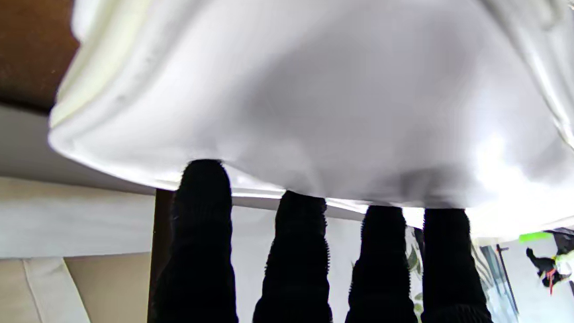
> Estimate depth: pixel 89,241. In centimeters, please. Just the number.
42.8
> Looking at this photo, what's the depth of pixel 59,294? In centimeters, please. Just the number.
39.8
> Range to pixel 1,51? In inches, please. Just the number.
7.4
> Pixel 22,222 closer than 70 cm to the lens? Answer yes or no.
yes
